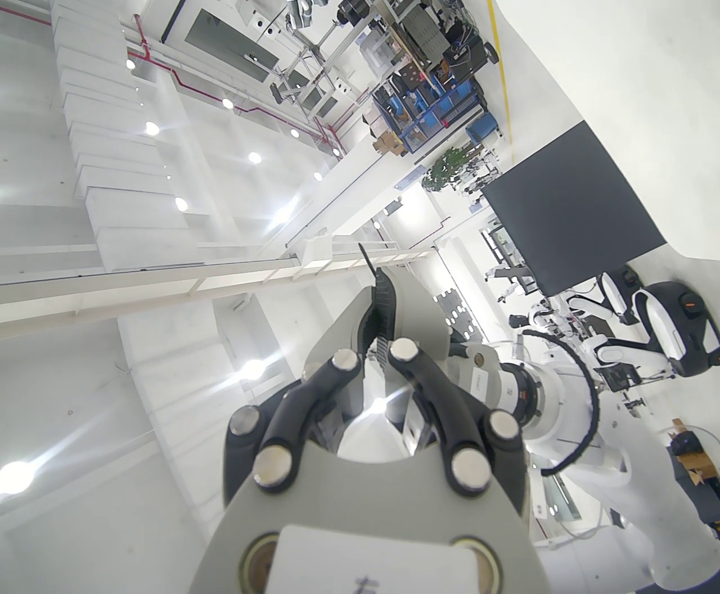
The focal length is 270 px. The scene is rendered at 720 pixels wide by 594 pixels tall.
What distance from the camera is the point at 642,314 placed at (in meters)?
1.935

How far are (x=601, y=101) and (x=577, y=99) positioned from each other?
77 mm

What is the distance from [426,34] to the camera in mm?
3325

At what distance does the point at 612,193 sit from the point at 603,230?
0.174 metres

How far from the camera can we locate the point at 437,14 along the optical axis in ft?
10.697

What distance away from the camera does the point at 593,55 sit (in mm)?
341

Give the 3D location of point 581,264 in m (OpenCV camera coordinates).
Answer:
(1.119, -0.079, 1.355)

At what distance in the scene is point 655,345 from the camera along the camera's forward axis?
6.067 feet

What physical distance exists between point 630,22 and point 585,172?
1.332m

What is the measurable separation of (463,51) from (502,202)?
10.638 ft

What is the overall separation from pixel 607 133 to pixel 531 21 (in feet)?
0.760

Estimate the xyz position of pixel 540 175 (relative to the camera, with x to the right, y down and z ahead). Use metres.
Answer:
(0.922, -0.545, 1.382)

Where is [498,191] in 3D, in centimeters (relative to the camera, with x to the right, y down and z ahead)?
(75.3, -49.9, 150.5)

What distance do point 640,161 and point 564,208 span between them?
1.144 m

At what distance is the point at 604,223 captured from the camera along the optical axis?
49.93 inches

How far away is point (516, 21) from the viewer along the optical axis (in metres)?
0.476

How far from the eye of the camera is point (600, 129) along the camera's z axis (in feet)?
1.467

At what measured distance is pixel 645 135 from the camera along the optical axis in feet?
1.125
